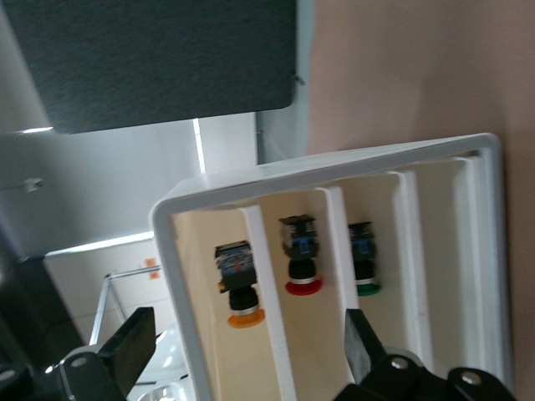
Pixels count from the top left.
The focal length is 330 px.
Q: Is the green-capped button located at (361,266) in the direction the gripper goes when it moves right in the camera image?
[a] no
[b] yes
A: [b]
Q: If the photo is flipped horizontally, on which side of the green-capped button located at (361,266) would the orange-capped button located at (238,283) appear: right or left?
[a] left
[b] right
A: [b]
